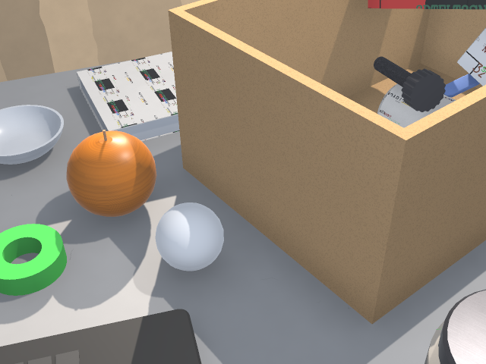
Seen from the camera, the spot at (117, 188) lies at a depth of fifty-two centimetres.
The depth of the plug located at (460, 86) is sixty-two centimetres.
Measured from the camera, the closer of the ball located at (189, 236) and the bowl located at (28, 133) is the ball.
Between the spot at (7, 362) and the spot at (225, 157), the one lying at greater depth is the spot at (225, 157).
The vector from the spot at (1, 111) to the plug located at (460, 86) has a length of forty-nine centimetres.
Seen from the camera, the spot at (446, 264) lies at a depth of fifty centimetres.
